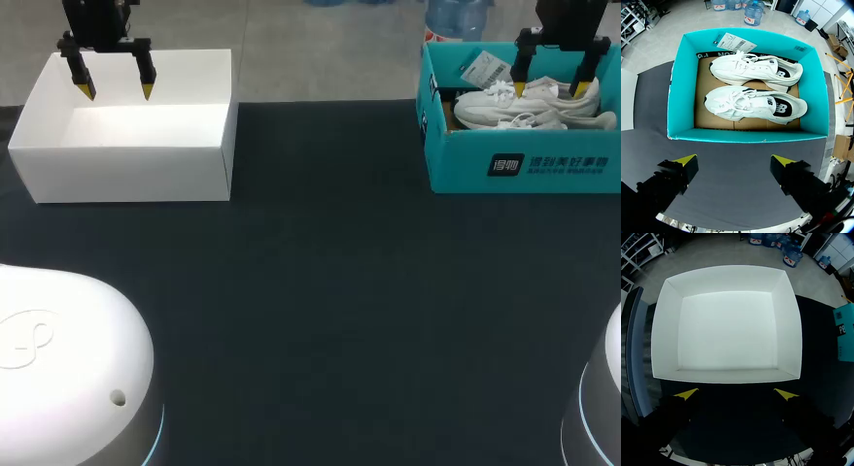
* **which nearer the spot at (649, 104) vs the spot at (772, 109):** The spot at (772, 109)
* **nearer to lens (the spot at (760, 106) / the spot at (700, 129)):** The spot at (760, 106)
* **estimated 3D distance, the paper tag at (730, 41) to the spot at (745, 69):** 4 inches
* **the paper tag at (730, 41) camera distance:** 10 inches
* **depth to the spot at (749, 108):** 10 inches
